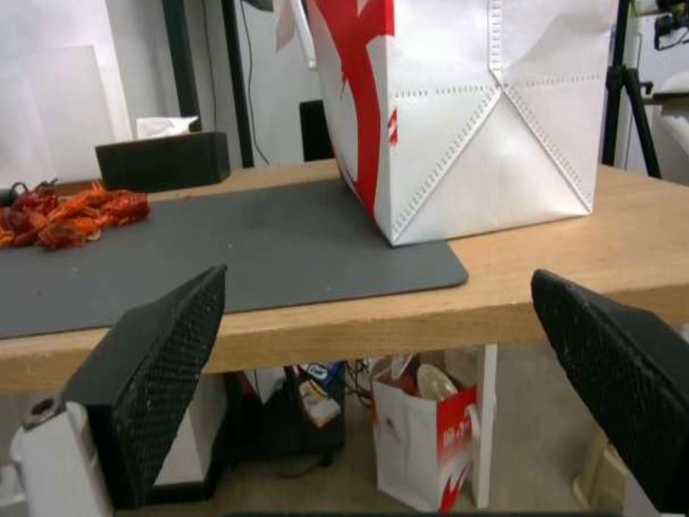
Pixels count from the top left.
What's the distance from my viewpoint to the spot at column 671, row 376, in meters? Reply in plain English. From the lens, the spot at column 671, row 376 is about 0.072 m away.
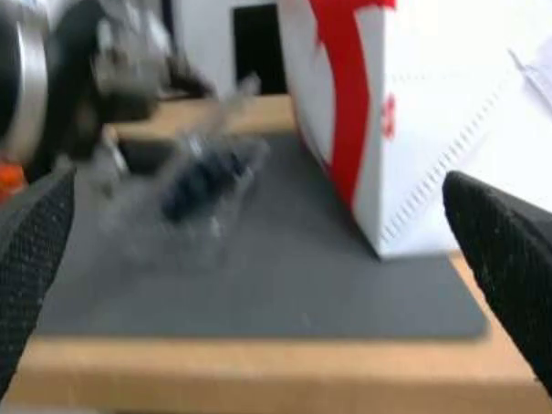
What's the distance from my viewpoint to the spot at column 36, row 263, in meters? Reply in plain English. From the lens, the spot at column 36, row 263 is about 0.089 m away.
